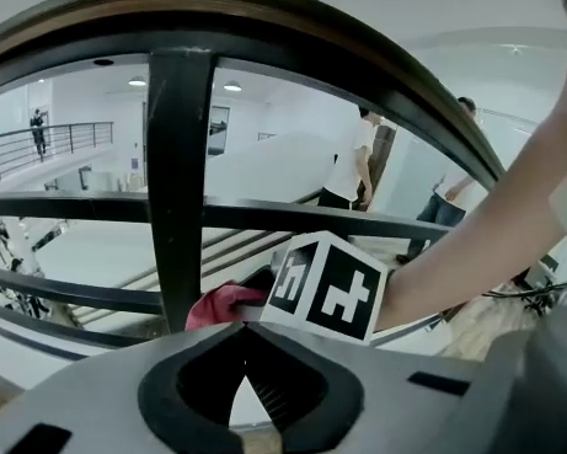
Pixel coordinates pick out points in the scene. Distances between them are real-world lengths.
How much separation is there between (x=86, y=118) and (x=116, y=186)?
3188mm

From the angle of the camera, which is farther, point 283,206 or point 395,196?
point 395,196

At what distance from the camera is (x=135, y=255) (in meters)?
1.714

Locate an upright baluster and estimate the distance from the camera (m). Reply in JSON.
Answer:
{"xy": [177, 188], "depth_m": 0.186}

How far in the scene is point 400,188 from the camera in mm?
3654

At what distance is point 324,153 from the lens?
6.135 feet

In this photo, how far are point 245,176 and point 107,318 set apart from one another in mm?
3111

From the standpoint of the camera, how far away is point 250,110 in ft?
21.461

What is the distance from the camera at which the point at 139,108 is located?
4.995 meters

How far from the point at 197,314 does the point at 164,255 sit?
0.309ft

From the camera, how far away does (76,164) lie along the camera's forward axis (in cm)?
324.5

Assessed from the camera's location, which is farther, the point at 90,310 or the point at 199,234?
the point at 90,310

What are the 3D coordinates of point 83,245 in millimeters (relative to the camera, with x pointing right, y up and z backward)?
(-2335, -210, -1418)

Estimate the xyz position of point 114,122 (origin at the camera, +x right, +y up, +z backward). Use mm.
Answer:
(-6207, 4181, -4777)

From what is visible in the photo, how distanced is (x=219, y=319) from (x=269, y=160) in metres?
1.703

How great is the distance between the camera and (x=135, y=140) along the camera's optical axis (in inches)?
215.07

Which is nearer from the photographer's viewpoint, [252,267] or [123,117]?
[252,267]

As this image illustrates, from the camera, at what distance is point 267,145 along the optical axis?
1679mm
